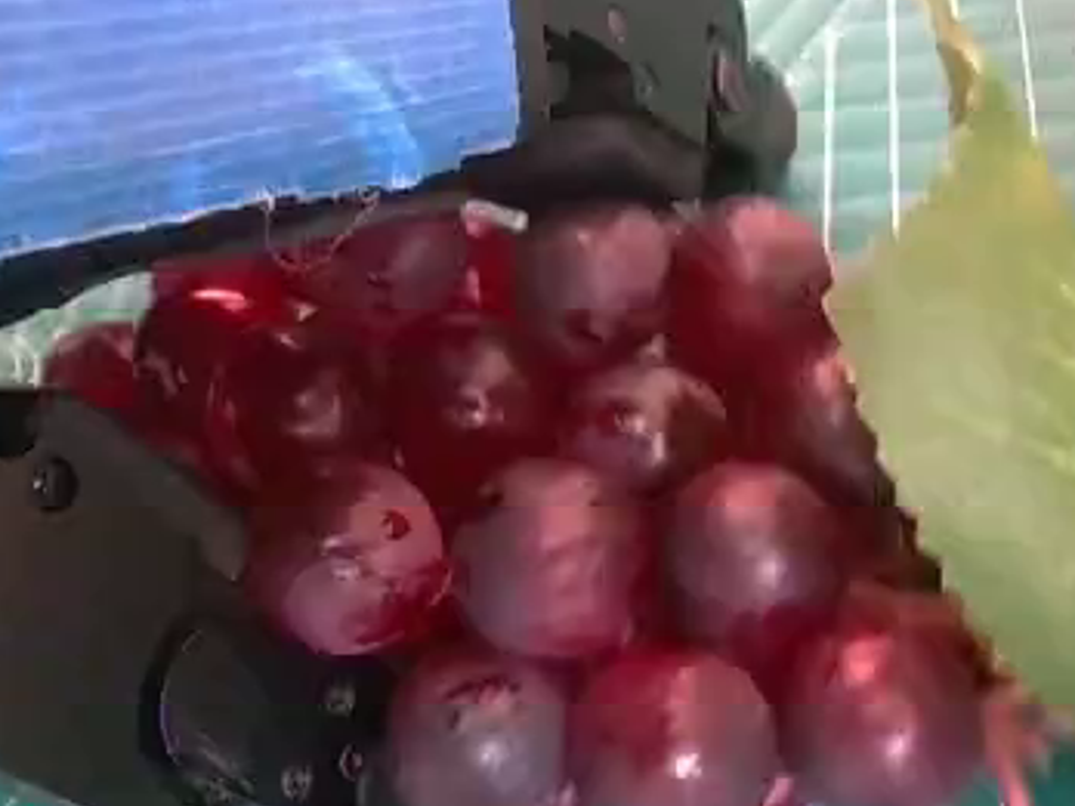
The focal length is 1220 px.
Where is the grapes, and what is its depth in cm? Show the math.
Position in the image: (588, 591)
Edges: (549, 458), (549, 659)
Size in the image = 659 - 458 = 201 px
Actual size ≈ 1.7 cm
Distance = focal length * actual size / size in the image = 1220 * 1.7 / 201 = 10.3 cm
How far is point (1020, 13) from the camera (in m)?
0.198
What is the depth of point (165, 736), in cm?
8.9
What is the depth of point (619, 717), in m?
0.096
